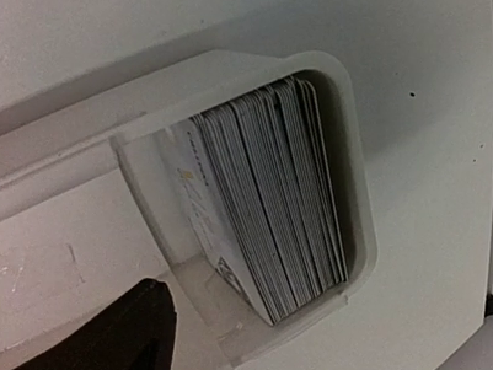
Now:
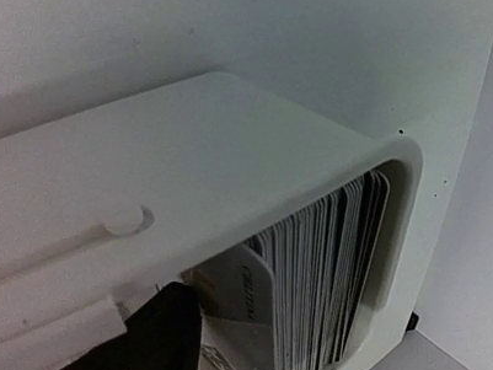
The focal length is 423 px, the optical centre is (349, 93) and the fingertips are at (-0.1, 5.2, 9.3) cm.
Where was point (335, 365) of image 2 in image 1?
[340, 286]
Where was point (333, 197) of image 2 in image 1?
[268, 99]
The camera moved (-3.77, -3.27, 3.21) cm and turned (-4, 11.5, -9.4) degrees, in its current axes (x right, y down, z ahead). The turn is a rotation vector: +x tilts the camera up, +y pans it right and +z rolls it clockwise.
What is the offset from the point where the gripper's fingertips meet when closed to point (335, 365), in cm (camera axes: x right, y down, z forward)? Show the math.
Match in image 1: (340, 286)
Lens distortion: too large to triangulate
Depth ≈ 11.9 cm
Right of the camera ≈ -0.5 cm
Down from the camera ≈ 8.9 cm
Offset = (right, down, depth) − fingertips = (-0.5, 8.9, 11.9) − (-0.1, 5.2, 9.3) = (-0.4, 3.7, 2.6) cm
Between the fingers? no
